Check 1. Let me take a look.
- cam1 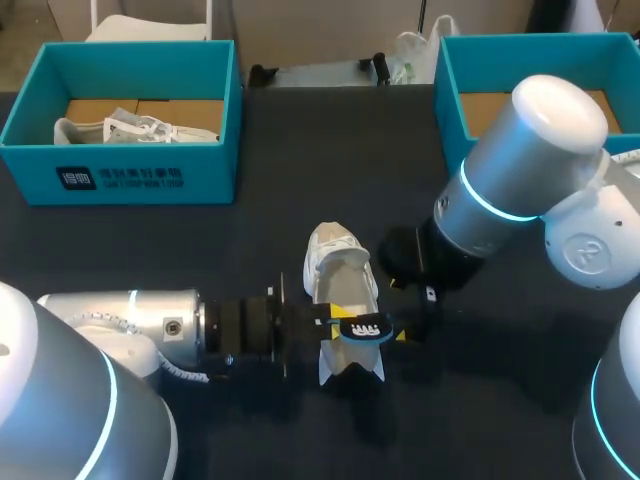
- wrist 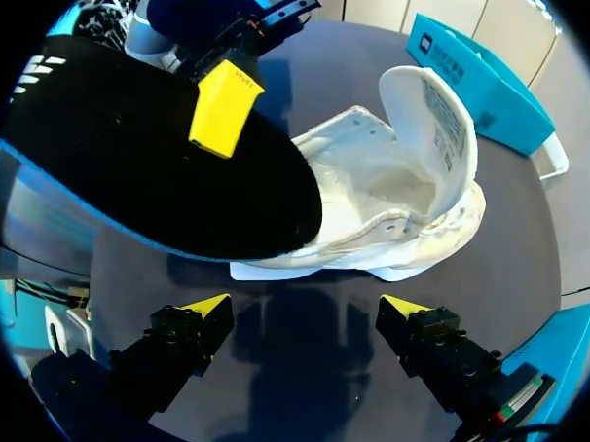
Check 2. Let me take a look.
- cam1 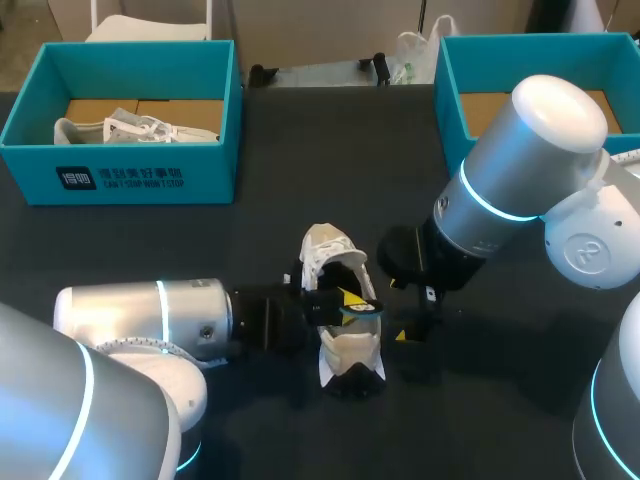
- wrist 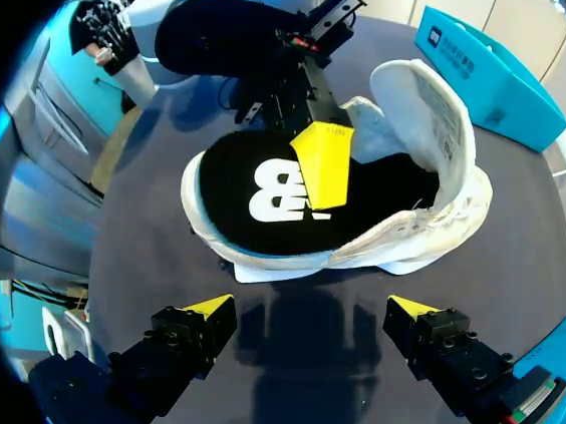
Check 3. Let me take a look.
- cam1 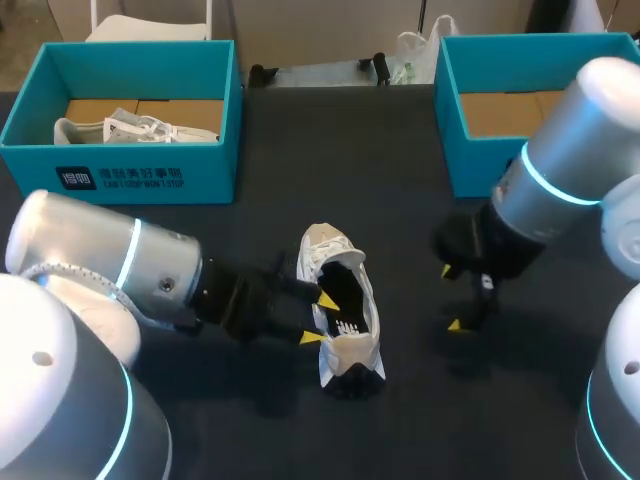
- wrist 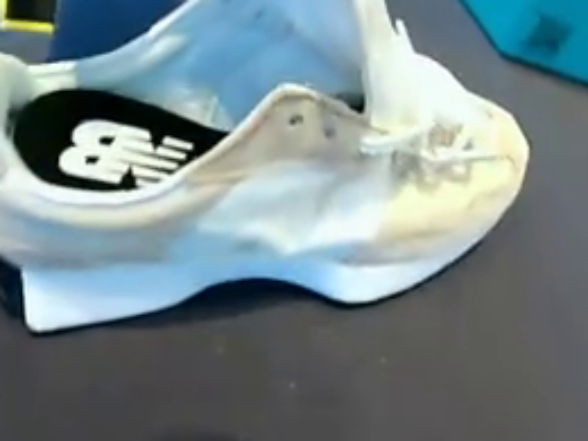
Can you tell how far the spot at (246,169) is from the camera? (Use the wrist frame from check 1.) Roughly 8.6 cm.
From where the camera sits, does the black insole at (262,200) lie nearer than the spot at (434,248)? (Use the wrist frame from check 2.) Yes.
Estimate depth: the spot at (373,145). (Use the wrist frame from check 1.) 12.6 cm, roughly.
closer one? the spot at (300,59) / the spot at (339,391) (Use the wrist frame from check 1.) The nearer one is the spot at (339,391).
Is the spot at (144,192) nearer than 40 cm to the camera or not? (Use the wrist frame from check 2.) Yes.
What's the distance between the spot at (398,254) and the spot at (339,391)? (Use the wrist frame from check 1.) That's roughly 15.1 cm.
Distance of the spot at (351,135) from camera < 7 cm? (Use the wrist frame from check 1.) No.
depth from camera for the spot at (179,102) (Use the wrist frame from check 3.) Around 20.9 cm.
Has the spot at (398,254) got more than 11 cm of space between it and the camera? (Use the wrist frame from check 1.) Yes.
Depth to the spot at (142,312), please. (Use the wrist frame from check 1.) I'd estimate 18.3 cm.
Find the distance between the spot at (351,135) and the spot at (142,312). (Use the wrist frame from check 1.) The distance is about 28.9 cm.
